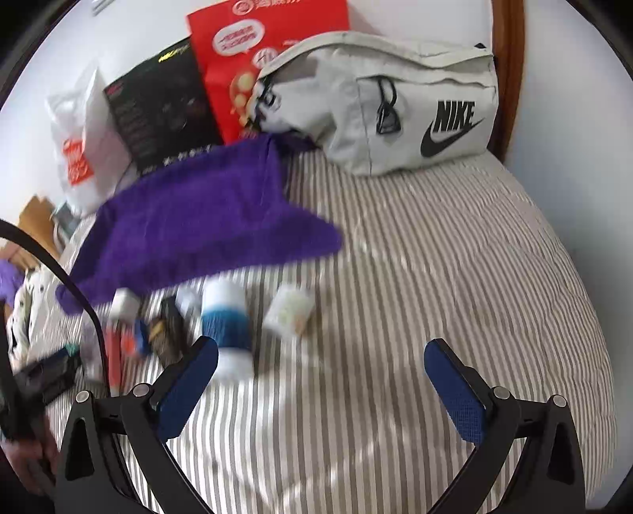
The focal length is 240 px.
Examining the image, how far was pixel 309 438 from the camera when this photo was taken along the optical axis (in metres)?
0.130

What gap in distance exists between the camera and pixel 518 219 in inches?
8.75

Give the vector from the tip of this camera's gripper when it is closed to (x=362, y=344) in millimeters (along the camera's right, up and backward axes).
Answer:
(28, -17, -36)

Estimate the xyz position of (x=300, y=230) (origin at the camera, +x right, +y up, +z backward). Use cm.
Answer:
(-1.8, 3.3, -20.3)

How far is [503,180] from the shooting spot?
26.7 centimetres

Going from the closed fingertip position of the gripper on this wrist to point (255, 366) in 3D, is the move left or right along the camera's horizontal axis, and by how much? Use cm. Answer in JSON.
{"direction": "left", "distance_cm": 4.9}

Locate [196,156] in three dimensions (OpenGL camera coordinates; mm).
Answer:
(-193, 173, -309)

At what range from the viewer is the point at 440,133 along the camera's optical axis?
0.237 m

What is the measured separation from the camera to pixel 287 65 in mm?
203

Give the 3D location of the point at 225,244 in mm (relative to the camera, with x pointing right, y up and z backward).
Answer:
(-82, 21, -194)

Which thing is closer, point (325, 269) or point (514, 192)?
point (325, 269)

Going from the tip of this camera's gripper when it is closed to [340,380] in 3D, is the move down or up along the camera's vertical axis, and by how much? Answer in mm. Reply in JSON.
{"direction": "down", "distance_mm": 38}

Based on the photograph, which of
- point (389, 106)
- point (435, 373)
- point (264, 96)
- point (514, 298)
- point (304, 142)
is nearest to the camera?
point (435, 373)

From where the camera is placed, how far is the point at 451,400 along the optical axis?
0.075 m

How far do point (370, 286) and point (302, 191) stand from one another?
150 millimetres

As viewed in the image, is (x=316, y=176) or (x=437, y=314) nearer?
(x=437, y=314)

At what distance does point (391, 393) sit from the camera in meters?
0.143

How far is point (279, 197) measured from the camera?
0.716ft

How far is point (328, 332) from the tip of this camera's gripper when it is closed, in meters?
0.046

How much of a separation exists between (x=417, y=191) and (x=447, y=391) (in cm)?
23.8

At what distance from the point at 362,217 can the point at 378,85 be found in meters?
0.144

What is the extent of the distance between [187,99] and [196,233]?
0.845ft

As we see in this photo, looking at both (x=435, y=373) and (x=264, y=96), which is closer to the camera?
(x=435, y=373)

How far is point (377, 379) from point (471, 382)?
9.0 centimetres

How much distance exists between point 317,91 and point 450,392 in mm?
293

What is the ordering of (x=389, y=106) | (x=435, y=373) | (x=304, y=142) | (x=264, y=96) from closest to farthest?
(x=435, y=373), (x=389, y=106), (x=264, y=96), (x=304, y=142)

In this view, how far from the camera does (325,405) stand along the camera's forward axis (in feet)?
0.469
